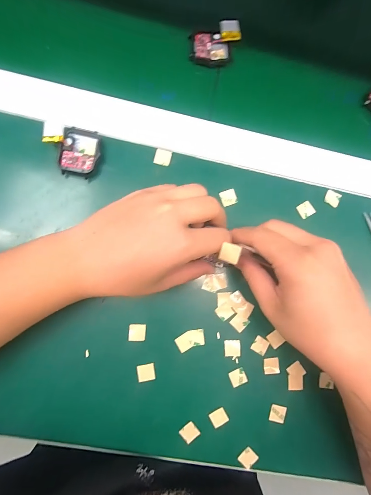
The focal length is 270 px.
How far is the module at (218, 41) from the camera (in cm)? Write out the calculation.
Opposite edges: (189, 38), (241, 38)
True span ≈ 5.6 cm
Span in the image = 241 − 189 = 52 px
Depth = focal length × true span ÷ span in the image = 270 × 5.6 ÷ 52 = 29.1 cm
